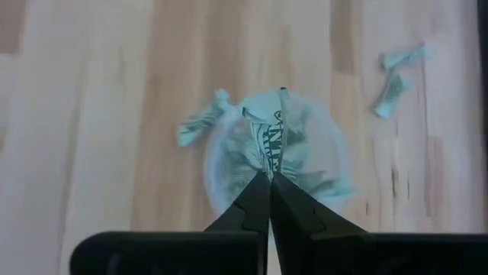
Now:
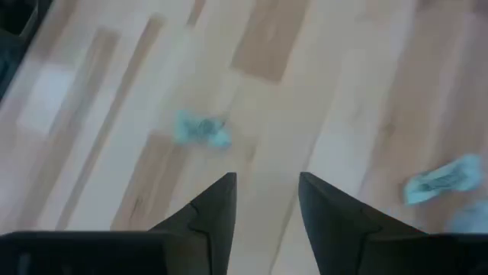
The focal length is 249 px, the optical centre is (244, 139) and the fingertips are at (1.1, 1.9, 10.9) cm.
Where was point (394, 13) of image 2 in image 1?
out of view
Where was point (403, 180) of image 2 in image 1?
[174, 126]
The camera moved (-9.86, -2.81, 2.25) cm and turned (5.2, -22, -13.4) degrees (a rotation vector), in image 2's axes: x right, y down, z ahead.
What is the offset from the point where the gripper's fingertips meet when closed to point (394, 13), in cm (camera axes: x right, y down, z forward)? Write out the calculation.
Match in image 1: out of view, so can't triangulate
Depth by eye ≈ 21.7 cm
Right of the camera ≈ 13.3 cm
Down from the camera ≈ -11.1 cm
Offset = (right, down, depth) - fingertips = (13.3, -11.1, 21.7) - (1.1, 1.9, 10.9) = (12.2, -13.0, 10.8) cm
If I closed now, would that point be between the fingertips? no
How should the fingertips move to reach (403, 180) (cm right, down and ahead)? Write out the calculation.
Match in image 1: (174, 126)
Lens distortion: small
With the camera's turn undone = (174, 126) rotated by (-5.2, 22, 13.4) degrees = (273, 144)
Parallax in x = 273 - 403 = -130 px
Pixels from centre = 273 - 244 = 29 px
Depth = (focal length · move right - pixels from centre · move ahead) / parallax = (249 · (-9.86) - 29 · 2.25) / (-130) = (-2455.14 - 65.25) / (-130) = -2520.39 / (-130) = 19.4 cm
Right of the camera ≈ 12.5 cm
Down from the camera ≈ 3.3 cm
Offset = (right, down, depth) - fingertips = (12.5, 3.3, 19.4) - (1.1, 1.9, 10.9) = (11.4, 1.4, 8.5) cm
If I closed now, would that point be between the fingertips? no
